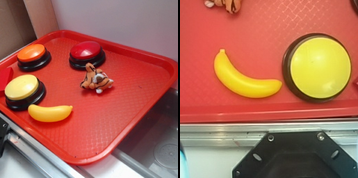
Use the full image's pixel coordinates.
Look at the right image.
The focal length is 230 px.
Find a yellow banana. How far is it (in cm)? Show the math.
Position in the image: (243, 79)
Opposite edges: (214, 63), (272, 95)
Apparent size = sqrt((272 - 214)^2 + (95 - 63)^2) = 66 px
Actual size ≈ 8.0 cm
Distance from the camera = focal length * actual size / apparent size = 230 * 8.0 / 66 = 27.9 cm
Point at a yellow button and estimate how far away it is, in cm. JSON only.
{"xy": [318, 67], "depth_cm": 26.0}
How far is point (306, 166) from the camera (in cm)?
22.6
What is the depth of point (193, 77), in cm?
28.9
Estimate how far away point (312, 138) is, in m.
0.268
